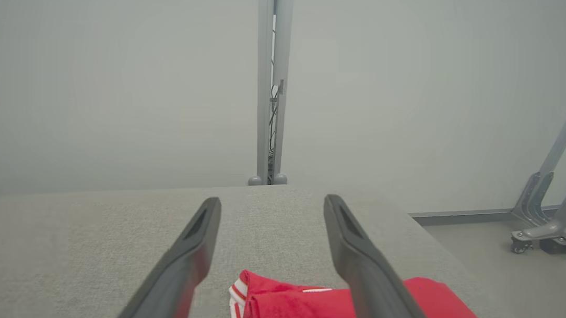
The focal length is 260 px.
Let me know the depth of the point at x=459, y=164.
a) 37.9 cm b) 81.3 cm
b
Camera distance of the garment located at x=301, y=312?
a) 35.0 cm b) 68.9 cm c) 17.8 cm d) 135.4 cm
c
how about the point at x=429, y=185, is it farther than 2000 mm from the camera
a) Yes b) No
b
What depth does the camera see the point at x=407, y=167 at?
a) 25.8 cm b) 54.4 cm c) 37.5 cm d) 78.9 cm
d
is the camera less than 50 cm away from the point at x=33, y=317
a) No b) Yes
b
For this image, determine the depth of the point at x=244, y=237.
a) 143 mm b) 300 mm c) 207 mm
b
